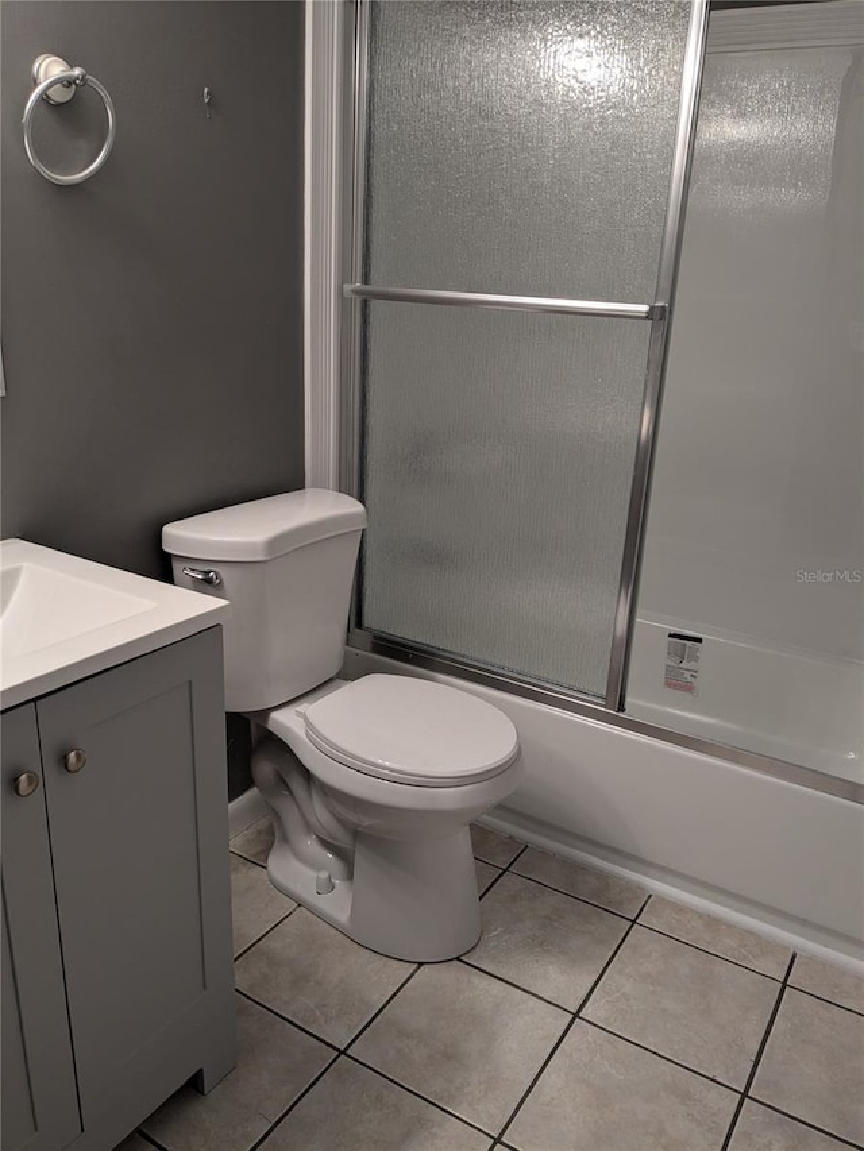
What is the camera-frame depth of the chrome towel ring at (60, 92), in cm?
144.1
